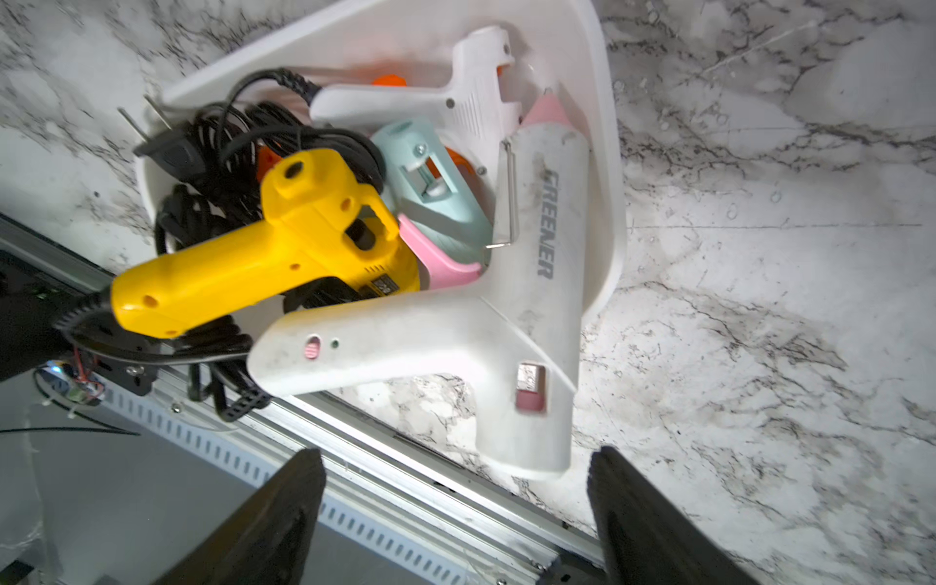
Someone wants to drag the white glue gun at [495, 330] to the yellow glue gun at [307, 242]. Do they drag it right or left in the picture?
left
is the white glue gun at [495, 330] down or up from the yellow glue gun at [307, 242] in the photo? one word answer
down
